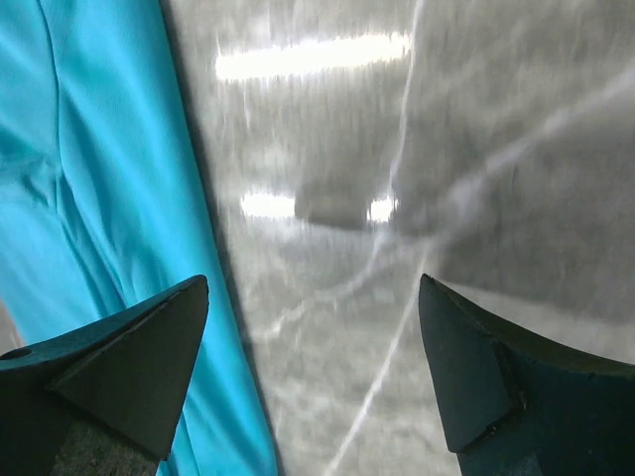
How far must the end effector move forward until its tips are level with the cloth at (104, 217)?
Something like 5.8cm.

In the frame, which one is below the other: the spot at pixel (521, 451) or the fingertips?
In the frame, the spot at pixel (521, 451) is below the fingertips.

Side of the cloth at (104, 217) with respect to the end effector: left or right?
Hmm, left.

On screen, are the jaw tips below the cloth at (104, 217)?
Yes.

